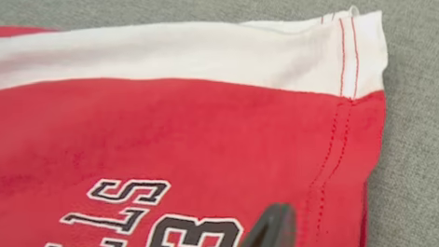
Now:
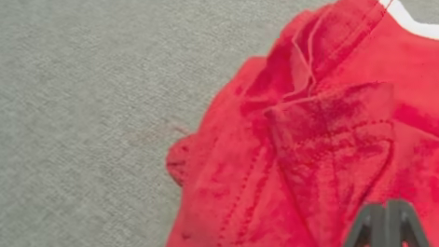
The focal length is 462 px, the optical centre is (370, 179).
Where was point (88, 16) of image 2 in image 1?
out of view
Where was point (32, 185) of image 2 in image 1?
out of view
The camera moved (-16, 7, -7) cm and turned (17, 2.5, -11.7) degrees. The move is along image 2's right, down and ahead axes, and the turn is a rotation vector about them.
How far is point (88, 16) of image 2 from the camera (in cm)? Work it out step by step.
Match in image 1: out of view, so can't triangulate
Depth by eye ≈ 28.3 cm
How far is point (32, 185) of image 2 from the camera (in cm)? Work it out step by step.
Match in image 1: out of view, so can't triangulate
Depth by eye ≈ 19.4 cm
